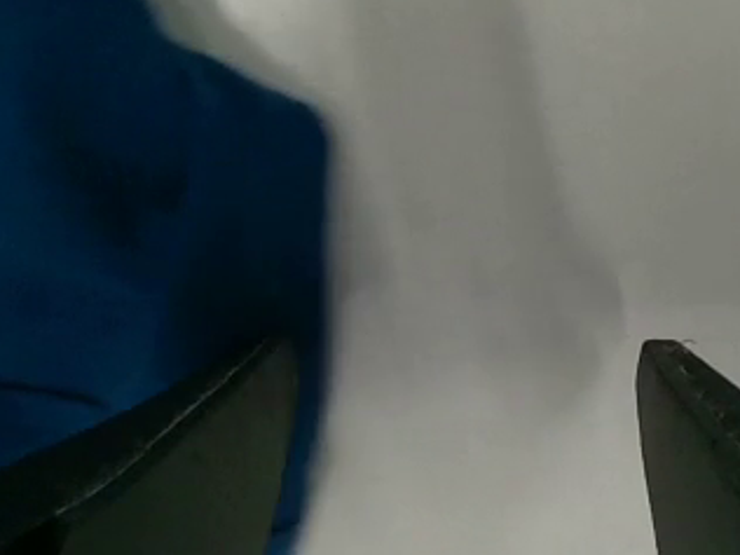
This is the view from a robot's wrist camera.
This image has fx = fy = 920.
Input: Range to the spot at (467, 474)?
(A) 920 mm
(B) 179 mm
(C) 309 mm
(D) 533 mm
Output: B
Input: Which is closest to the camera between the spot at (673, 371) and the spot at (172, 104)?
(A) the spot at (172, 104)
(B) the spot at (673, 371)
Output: B
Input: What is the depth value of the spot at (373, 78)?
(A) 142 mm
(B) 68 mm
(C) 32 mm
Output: A
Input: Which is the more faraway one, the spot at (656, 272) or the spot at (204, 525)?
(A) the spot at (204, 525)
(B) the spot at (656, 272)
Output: B
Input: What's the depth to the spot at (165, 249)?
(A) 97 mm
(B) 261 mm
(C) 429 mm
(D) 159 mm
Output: D
